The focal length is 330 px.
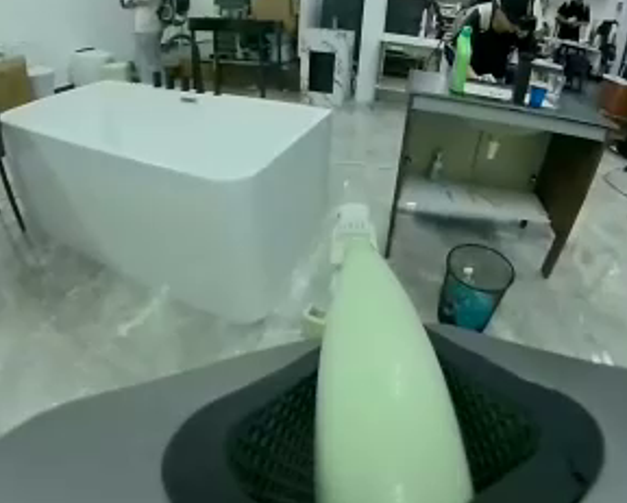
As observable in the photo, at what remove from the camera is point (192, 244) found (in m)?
1.030

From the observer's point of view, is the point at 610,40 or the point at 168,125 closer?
the point at 168,125

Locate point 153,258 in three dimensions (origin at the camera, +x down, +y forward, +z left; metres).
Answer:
(0.040, 1.171, 0.566)

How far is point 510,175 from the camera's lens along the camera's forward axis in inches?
57.02

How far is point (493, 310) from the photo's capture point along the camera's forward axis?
1.030 meters

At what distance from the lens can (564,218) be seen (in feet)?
3.780

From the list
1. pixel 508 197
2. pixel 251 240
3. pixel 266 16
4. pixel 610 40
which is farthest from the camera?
pixel 610 40

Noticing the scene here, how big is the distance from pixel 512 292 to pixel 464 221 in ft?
1.738

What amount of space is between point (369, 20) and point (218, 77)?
1962 mm

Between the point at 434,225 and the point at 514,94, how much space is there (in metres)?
0.836

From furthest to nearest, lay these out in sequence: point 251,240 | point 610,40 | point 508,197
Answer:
1. point 610,40
2. point 508,197
3. point 251,240

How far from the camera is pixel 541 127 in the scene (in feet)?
2.913

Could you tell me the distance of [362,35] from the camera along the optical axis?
2.916 m

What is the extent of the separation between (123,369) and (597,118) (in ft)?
6.101

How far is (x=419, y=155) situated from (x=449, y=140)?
171 mm

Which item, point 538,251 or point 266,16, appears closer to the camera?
point 538,251

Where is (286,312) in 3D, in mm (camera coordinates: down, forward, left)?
(220, 1232, 99)

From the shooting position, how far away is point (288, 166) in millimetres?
1043

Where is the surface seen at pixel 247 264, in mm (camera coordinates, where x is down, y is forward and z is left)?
(42, 1024, 200)

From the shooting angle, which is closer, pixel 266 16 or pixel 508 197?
pixel 508 197

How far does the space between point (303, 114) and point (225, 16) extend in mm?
3122

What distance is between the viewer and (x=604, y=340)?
1014 millimetres

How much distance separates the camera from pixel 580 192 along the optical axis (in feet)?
3.374
